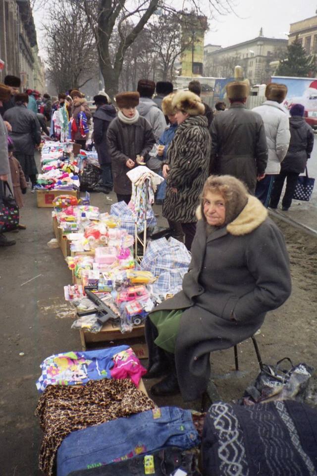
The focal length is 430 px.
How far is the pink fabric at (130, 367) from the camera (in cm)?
288.3
